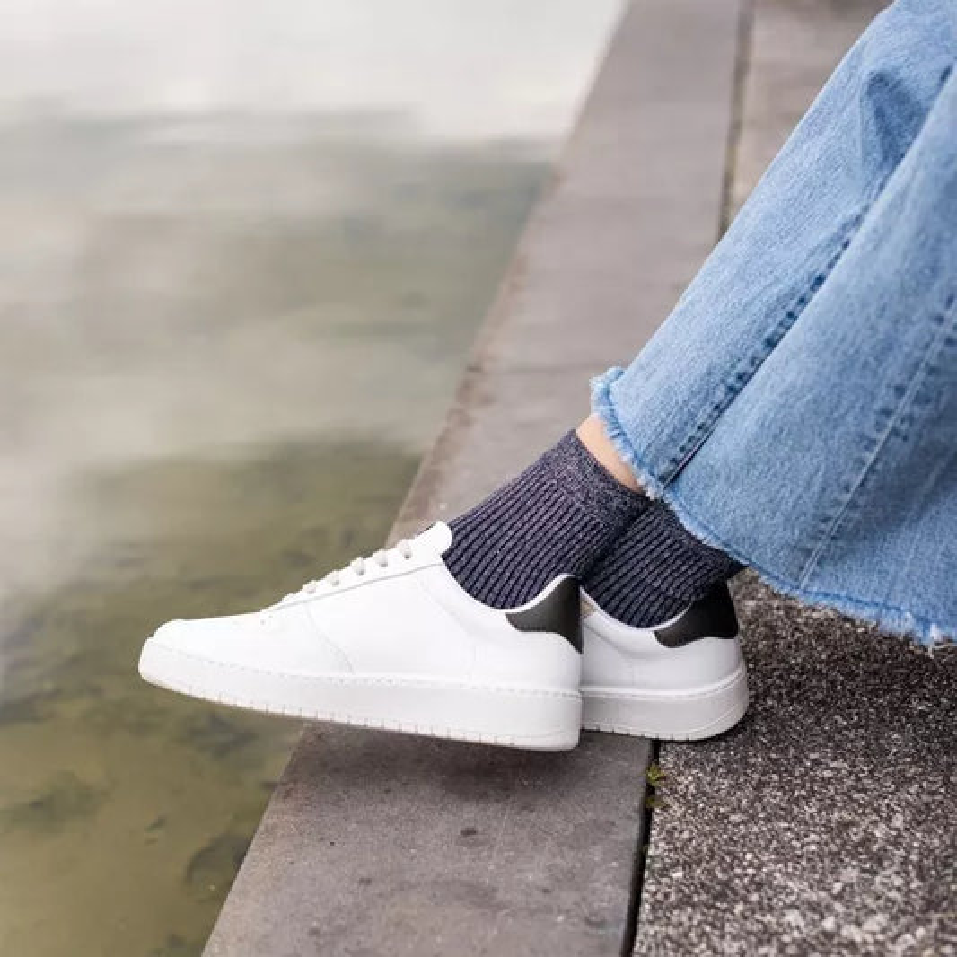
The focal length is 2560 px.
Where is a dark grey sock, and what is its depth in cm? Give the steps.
Location: (541, 526)
Edges: (458, 580), (616, 480)
Apparent size = √((616 - 458)² + (580 - 480)²) = 187 px
Real size ≈ 11.7 cm
Distance = focal length × real size / apparent size = 2560 × 11.7 / 187 = 160.2 cm
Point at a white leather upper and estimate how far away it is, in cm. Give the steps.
Location: (383, 627)
Edges: (167, 623), (577, 652)
Apparent size = √((577 - 167)² + (652 - 623)²) = 411 px
Real size ≈ 25.5 cm
Distance = focal length × real size / apparent size = 2560 × 25.5 / 411 = 158.8 cm
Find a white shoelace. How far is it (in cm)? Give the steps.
Location: (356, 568)
Edges: (280, 602), (410, 544)
Apparent size = √((410 - 280)² + (602 - 544)²) = 142 px
Real size ≈ 8.9 cm
Distance = focal length × real size / apparent size = 2560 × 8.9 / 142 = 160.5 cm
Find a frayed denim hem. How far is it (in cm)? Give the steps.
Location: (771, 579)
Edges: (591, 410), (932, 650)
Apparent size = √((932 - 591)² + (650 - 410)²) = 417 px
Real size ≈ 24.7 cm
Distance = focal length × real size / apparent size = 2560 × 24.7 / 417 = 151.6 cm
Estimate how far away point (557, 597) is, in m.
1.587
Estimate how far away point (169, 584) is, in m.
2.077
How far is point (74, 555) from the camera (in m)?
2.134
